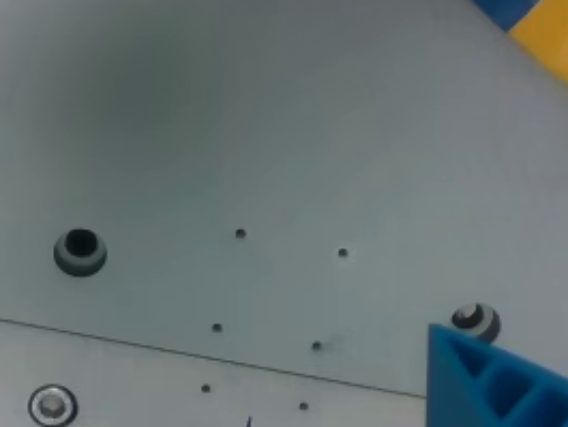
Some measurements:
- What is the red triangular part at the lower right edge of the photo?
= The triangular part at the lower right is blue, not red, and it looks like a gripper finger with openings in it.
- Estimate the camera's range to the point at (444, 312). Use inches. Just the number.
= 18.0
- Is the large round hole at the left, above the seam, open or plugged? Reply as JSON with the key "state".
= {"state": "open"}
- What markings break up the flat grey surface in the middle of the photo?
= Small round dark holes
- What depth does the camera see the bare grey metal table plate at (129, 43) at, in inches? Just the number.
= 16.3
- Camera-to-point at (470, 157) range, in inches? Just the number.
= 17.3
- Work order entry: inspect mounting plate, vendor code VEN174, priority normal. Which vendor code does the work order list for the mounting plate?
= The work order lists vendor code VEN174.
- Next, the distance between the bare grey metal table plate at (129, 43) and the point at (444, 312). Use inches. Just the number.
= 5.6
